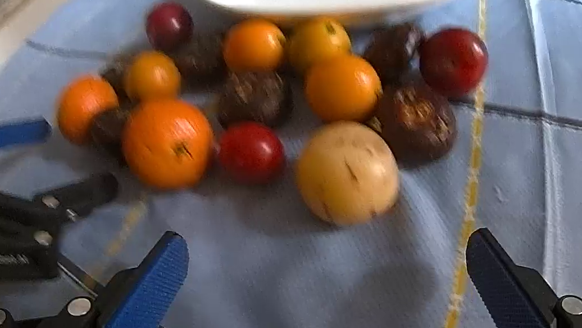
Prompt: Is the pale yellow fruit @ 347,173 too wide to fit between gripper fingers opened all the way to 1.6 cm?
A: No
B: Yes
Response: B

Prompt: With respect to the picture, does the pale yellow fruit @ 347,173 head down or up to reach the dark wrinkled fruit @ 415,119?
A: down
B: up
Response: B

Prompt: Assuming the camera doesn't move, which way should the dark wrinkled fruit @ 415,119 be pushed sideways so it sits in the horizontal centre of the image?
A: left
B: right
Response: A

